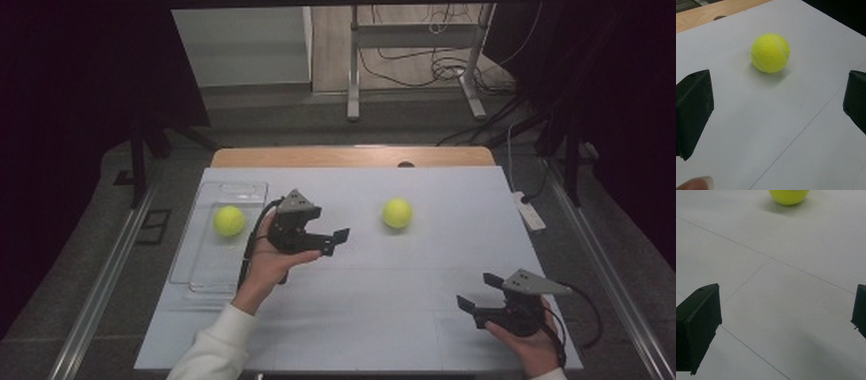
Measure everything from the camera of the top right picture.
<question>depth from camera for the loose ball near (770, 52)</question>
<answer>The camera is 268 millimeters from the loose ball near (770, 52).</answer>
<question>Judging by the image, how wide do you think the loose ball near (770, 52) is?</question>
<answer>Something like 64 millimeters.</answer>
